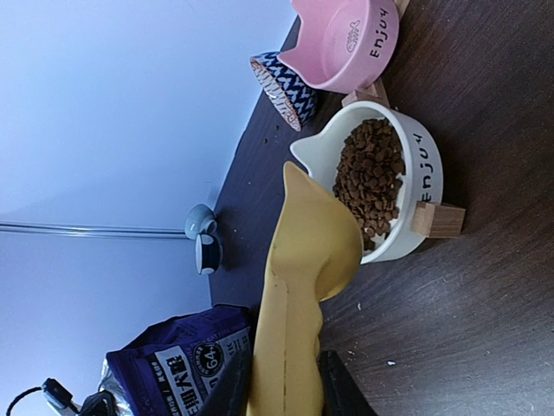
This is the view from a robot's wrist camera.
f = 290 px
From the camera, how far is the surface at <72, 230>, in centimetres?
That's 88.3cm.
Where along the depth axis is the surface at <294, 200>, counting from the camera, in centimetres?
14.0cm from the camera.
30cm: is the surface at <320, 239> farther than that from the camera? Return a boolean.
False
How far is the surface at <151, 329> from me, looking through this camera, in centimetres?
Close to 41.1cm.
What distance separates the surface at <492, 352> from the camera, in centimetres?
About 14.5cm.
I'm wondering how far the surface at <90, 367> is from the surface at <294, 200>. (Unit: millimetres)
roughly 947mm
